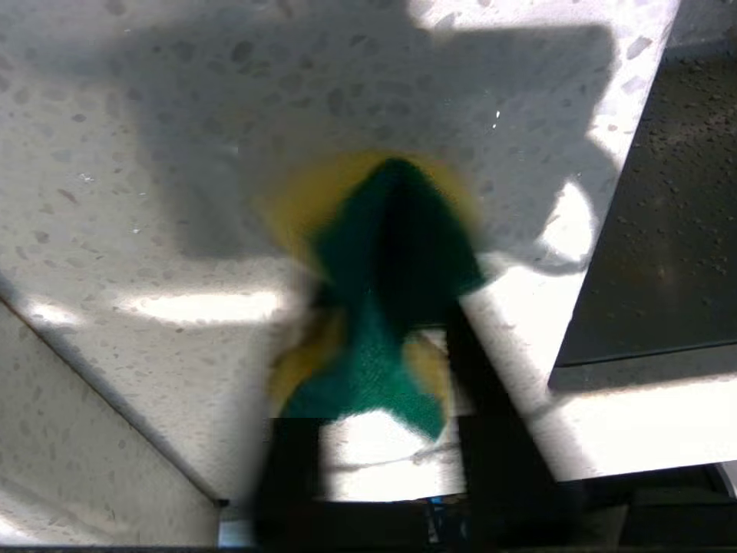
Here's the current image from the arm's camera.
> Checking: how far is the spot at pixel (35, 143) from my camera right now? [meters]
Somewhere near 0.096 m.
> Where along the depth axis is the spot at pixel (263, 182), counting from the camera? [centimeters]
The depth is 10.8 cm.
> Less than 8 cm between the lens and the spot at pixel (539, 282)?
No.
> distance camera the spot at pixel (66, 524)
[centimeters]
It's roughly 14.0 cm from the lens.
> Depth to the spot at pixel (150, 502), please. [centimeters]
I'd say 18.8 cm.
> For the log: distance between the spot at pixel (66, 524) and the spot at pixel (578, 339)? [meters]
Straight line: 0.194 m.
